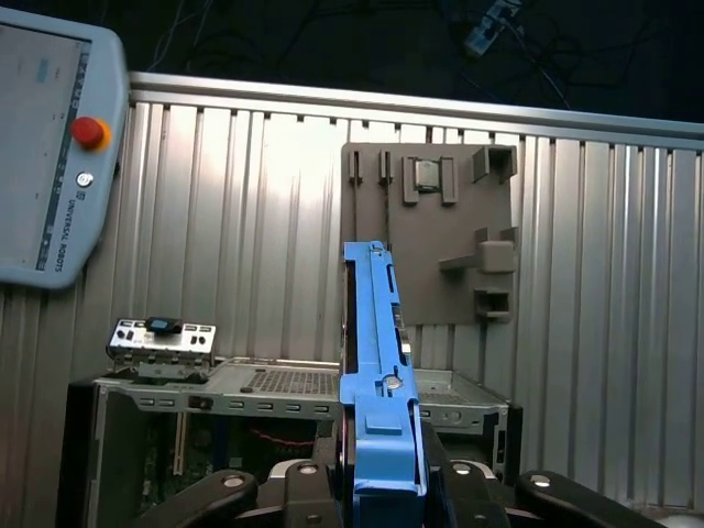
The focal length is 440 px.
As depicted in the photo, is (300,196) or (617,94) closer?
(300,196)

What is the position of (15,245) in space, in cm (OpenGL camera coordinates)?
(-36.4, 2.6, -46.6)

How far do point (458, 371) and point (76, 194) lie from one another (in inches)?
18.77

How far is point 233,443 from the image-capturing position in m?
0.484

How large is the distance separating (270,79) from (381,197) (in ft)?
3.378

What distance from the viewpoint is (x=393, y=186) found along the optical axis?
0.518 meters

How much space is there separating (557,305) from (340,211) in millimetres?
292

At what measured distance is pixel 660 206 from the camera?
554 millimetres

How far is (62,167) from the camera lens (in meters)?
0.472

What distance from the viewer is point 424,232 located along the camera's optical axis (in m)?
0.522

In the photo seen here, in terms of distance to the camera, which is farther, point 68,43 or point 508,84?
point 508,84

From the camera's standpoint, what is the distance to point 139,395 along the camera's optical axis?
0.331m

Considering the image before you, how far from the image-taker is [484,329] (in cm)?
53.0

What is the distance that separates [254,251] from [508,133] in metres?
0.348

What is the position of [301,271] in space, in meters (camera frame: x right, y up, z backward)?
(-0.060, -0.002, -0.518)

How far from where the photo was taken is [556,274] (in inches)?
21.26

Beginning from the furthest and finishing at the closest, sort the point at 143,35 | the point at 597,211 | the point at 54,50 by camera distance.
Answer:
the point at 143,35
the point at 597,211
the point at 54,50

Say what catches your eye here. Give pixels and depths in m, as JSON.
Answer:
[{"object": "grey fixture plate", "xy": [429, 235], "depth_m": 0.522}, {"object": "teach pendant", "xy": [50, 165], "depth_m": 0.471}, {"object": "ribbed metal table", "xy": [243, 220], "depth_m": 0.516}]
